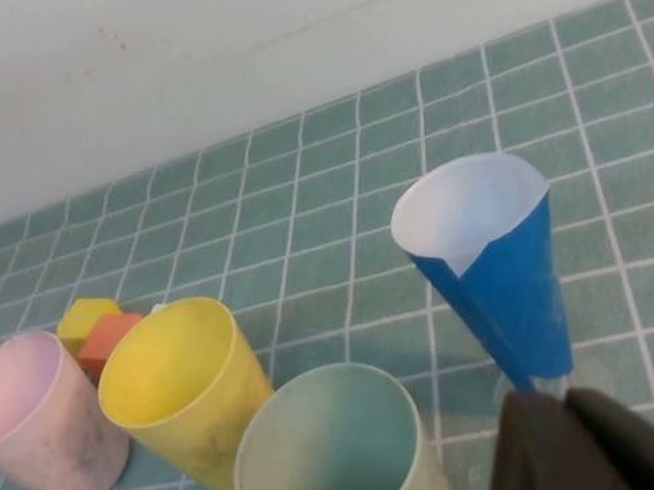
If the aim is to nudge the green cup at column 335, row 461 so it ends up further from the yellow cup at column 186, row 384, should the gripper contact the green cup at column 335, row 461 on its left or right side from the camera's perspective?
left

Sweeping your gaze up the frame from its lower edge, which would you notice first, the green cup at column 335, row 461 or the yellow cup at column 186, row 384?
the green cup

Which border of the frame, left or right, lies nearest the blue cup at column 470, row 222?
right

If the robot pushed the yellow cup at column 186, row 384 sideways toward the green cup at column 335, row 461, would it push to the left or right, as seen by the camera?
right

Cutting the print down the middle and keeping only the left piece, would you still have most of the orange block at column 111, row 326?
yes

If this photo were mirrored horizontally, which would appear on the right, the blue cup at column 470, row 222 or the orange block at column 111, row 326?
the orange block

